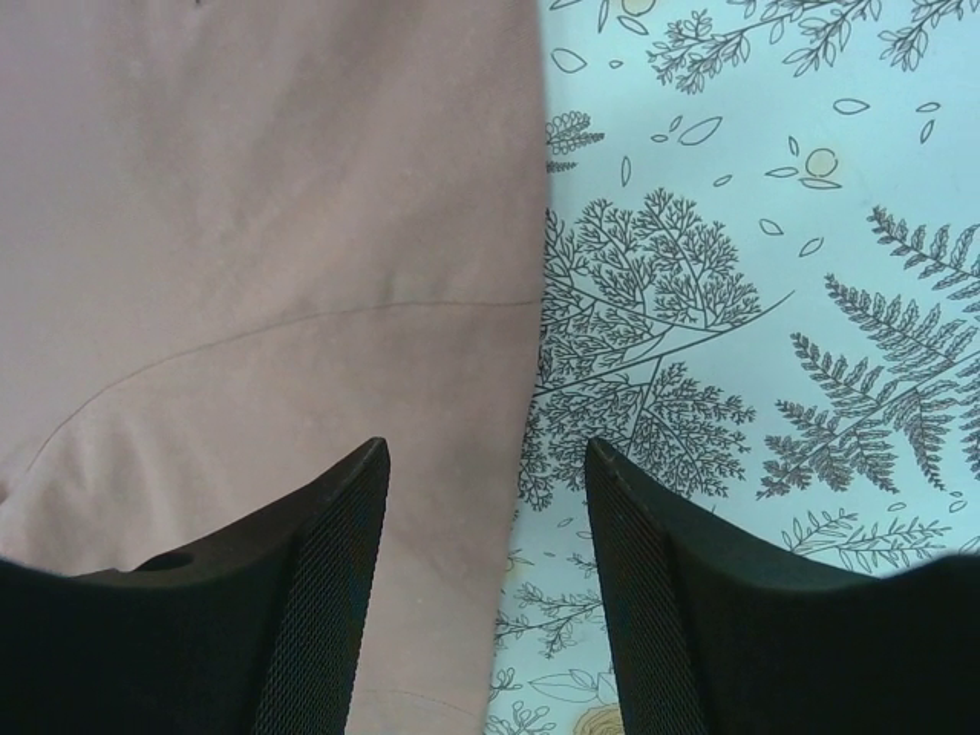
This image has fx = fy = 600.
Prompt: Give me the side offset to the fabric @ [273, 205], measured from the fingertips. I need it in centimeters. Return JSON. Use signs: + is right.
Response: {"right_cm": -6.4}

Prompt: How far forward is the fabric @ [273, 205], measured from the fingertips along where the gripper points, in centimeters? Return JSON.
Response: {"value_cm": 7.3}

